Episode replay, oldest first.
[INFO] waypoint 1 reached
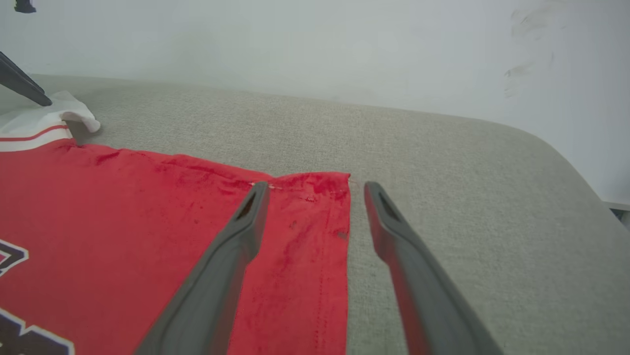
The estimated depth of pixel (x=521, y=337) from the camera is 14 cm.
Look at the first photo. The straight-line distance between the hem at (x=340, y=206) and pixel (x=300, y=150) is 8 cm.
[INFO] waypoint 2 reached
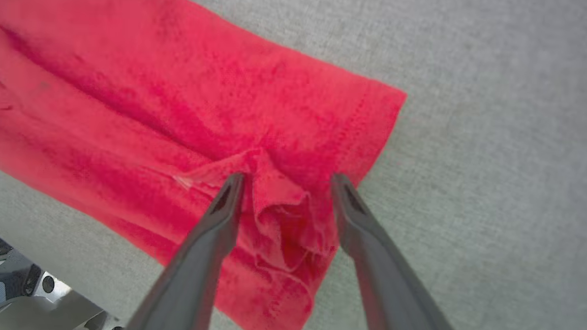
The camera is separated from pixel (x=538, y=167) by 12 cm.
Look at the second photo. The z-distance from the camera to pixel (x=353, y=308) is 13 cm.
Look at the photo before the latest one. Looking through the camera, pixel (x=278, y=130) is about 28 cm away.
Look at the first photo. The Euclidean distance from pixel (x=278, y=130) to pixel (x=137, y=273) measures 19 cm.
